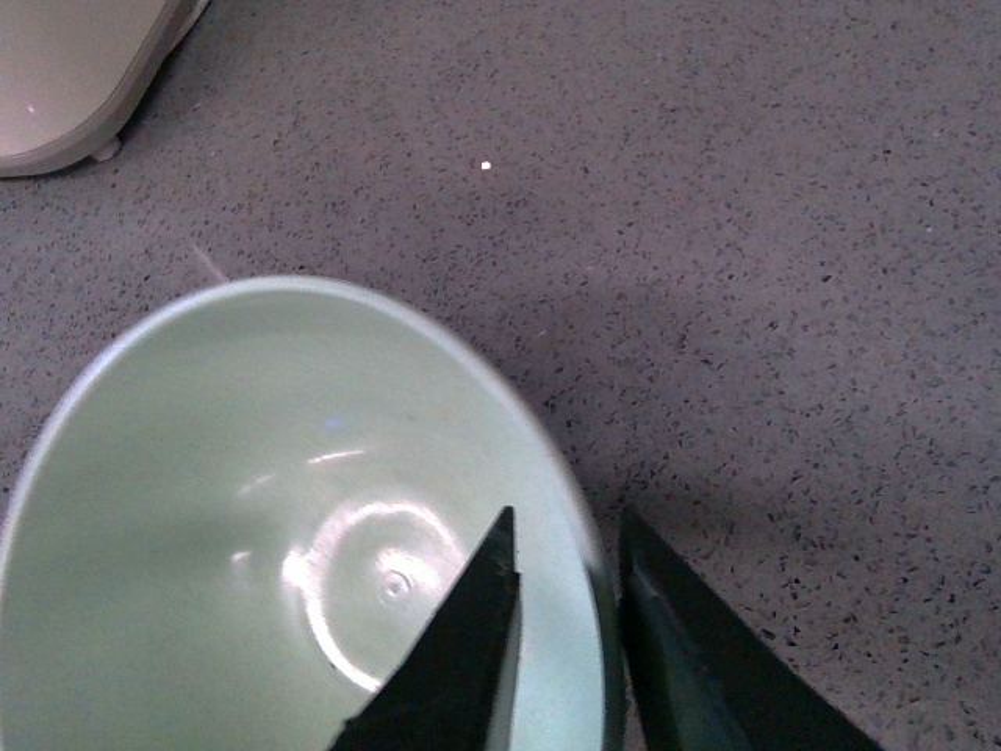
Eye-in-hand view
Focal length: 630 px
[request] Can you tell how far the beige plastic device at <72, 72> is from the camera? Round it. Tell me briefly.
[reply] The distance between the lens and the beige plastic device at <72, 72> is 24 cm.
